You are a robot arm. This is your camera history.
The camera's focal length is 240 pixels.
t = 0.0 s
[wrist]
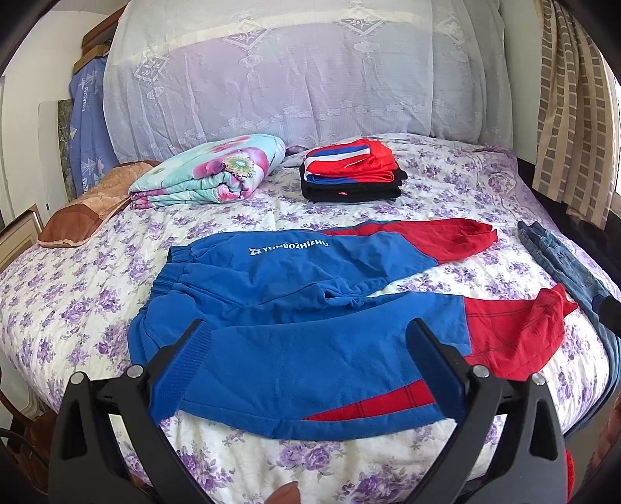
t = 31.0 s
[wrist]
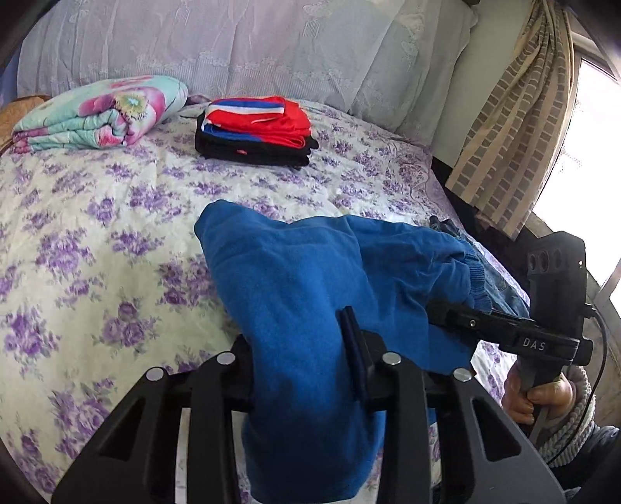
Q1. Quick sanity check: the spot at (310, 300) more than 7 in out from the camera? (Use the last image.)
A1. No.

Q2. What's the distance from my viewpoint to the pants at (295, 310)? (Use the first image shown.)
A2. 10.2 in.

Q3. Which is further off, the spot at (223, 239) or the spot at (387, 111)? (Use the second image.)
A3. The spot at (387, 111).

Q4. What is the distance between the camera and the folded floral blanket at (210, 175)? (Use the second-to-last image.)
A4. 22.3 in.

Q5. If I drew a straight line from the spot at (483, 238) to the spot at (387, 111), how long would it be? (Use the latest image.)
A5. 25.1 in.

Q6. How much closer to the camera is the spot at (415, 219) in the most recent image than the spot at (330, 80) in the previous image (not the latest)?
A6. 6.7 in.

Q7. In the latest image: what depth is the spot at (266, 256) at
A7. 4.3 in.

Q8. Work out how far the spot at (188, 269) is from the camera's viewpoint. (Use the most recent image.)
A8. 8.3 in.

